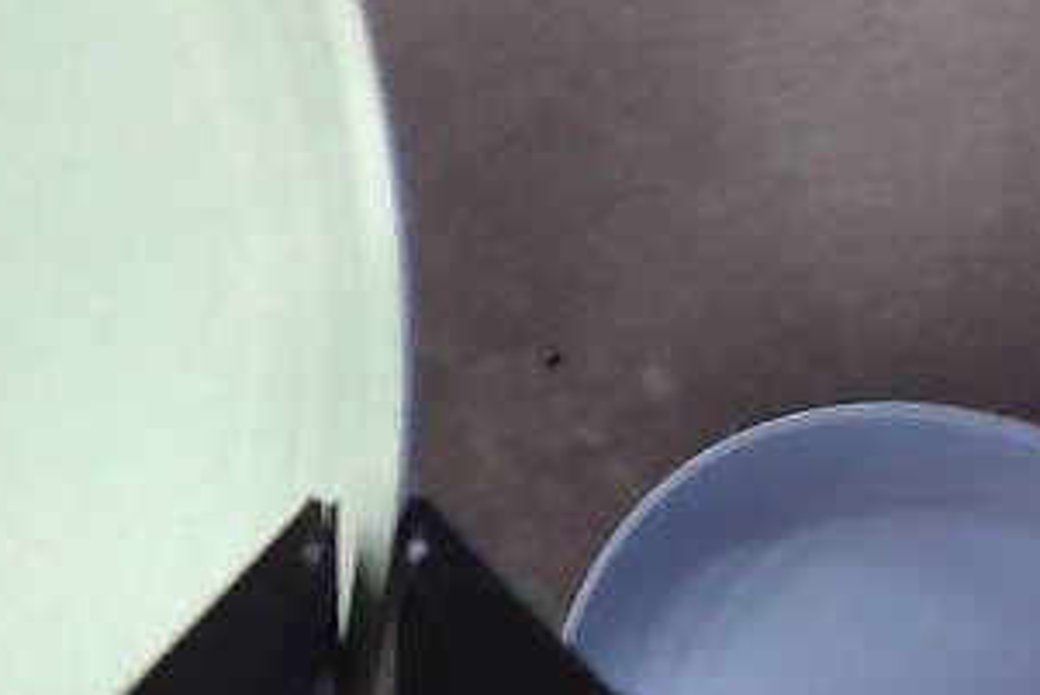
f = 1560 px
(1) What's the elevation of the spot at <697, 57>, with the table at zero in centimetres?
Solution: About 0.0 centimeters.
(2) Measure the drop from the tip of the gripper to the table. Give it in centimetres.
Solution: About 19.8 centimeters.
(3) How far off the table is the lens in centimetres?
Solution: About 27.9 centimeters.
